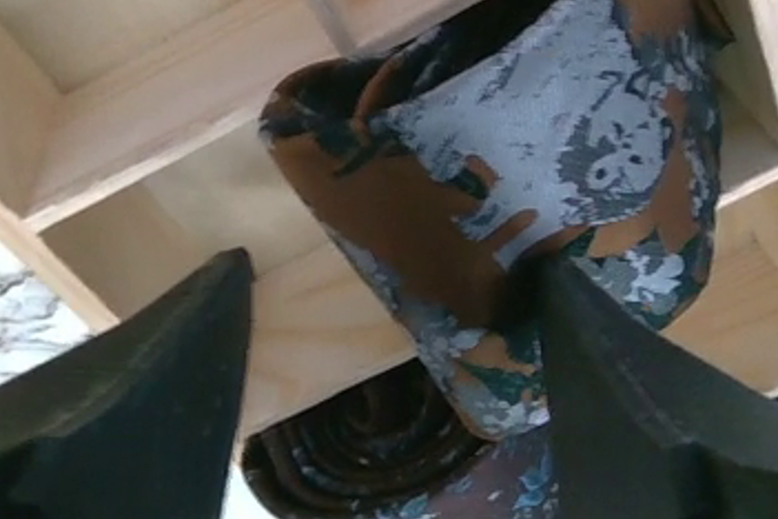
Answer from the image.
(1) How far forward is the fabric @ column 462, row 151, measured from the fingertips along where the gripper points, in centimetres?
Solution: 0.6 cm.
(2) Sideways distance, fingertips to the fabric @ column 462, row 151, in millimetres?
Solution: Right by 11 mm.
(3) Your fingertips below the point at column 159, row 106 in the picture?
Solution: Yes.
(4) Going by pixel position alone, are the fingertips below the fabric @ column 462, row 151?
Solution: Yes.
